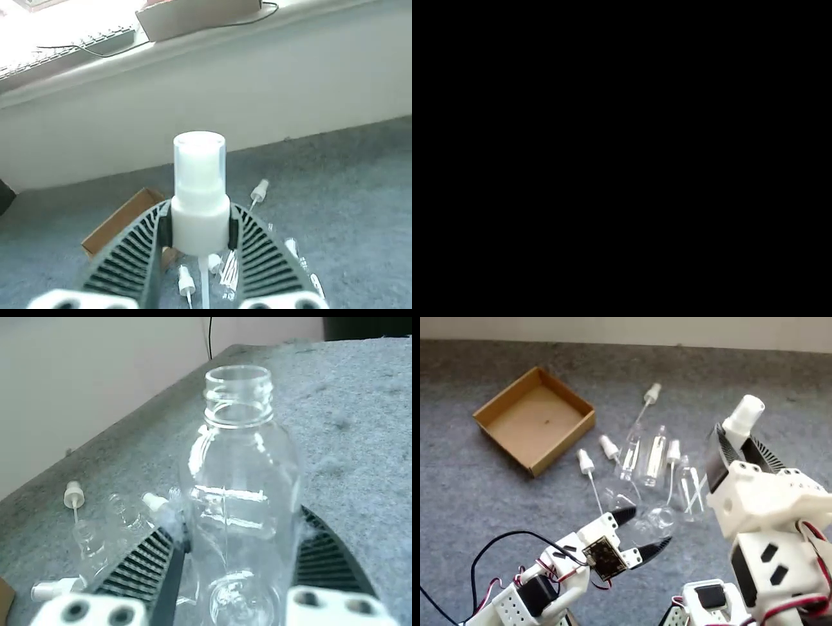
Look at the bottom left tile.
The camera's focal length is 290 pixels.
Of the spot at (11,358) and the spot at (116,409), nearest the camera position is the spot at (11,358).
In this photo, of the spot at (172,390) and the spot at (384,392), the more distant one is the spot at (172,390).
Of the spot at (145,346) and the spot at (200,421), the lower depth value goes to the spot at (200,421).
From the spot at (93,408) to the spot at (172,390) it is 6.4in.
